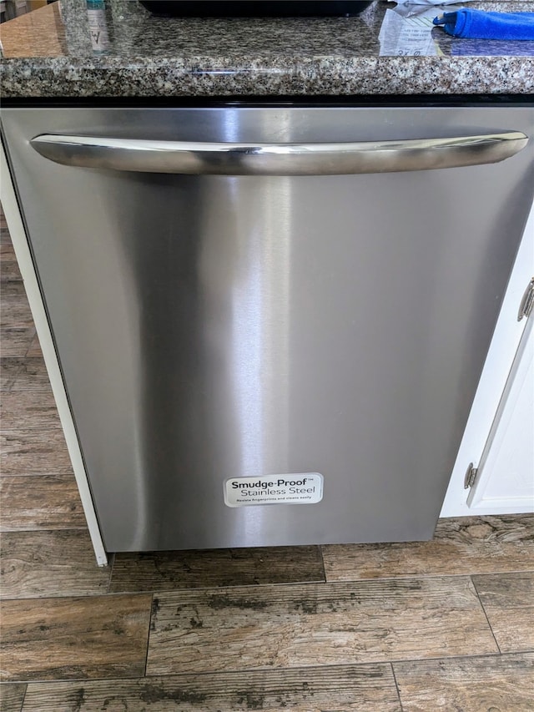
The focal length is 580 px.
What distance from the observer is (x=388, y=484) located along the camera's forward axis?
42.4 inches

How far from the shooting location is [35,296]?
855mm

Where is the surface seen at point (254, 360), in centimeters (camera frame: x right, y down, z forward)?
(-2, 1, 90)

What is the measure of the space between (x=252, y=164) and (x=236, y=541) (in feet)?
2.44

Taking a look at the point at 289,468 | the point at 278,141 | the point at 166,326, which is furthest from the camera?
the point at 289,468

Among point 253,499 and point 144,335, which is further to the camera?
point 253,499

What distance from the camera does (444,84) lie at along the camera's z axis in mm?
714

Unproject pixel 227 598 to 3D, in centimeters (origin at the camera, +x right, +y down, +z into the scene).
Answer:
(-8, 48, 113)

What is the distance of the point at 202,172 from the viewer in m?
0.72

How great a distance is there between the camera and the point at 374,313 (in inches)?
34.3

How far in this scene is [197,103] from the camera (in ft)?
2.35

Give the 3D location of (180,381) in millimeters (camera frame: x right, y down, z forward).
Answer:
(-138, 41, 919)

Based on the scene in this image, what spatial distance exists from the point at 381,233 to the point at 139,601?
32.7 inches

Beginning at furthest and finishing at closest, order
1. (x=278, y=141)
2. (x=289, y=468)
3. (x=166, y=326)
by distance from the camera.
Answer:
(x=289, y=468)
(x=166, y=326)
(x=278, y=141)

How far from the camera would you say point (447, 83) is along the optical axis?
714 mm

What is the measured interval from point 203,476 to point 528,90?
769 mm

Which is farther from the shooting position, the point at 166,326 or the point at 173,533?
the point at 173,533

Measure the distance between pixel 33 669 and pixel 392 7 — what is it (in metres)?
1.36

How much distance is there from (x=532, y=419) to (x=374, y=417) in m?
0.30

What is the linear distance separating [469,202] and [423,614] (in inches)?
30.6

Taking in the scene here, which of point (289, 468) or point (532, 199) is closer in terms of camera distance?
point (532, 199)

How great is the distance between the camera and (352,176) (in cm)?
76

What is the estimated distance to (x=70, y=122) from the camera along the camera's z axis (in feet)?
2.35
